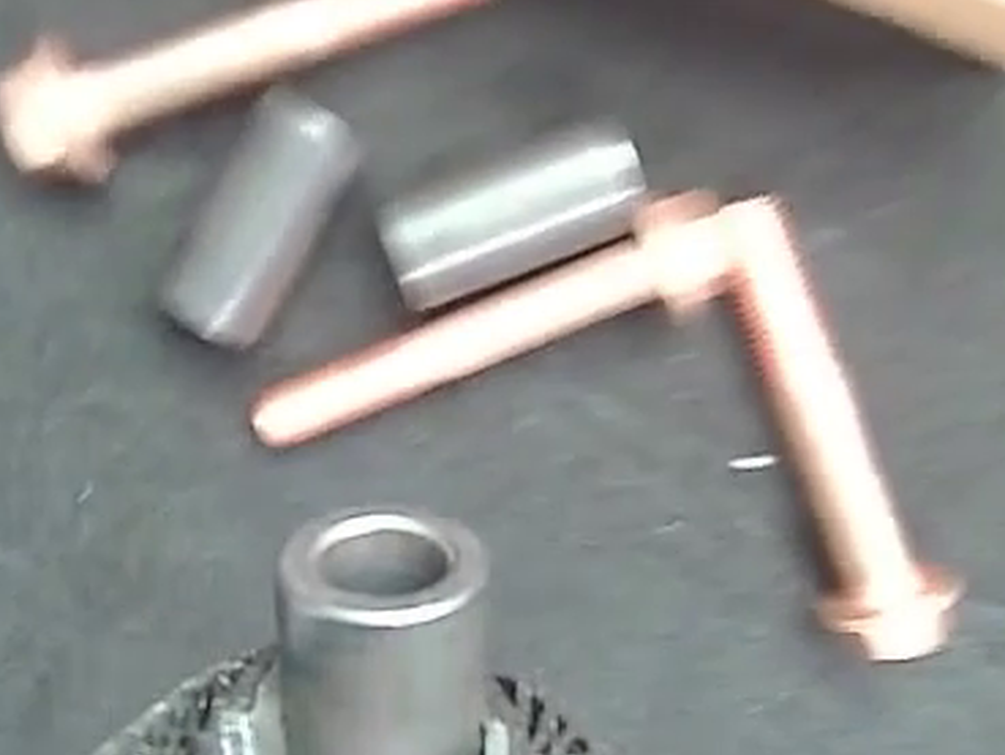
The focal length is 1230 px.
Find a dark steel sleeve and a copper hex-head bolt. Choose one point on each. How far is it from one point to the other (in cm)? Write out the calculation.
Dark steel sleeve: at (344, 573), depth ≈ 12.2 cm
Copper hex-head bolt: at (894, 601), depth ≈ 19.7 cm
Difference in the image plane ≈ 8.4 cm
Depth difference = 19.7 - 12.2 = 7.5 cm
Total distance = √(difference in the image plane² + depth difference²) = √(8.4² + 7.5²) = 11.3 cm
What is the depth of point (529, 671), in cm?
21.5
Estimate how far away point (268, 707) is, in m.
0.121
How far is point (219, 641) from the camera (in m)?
0.216
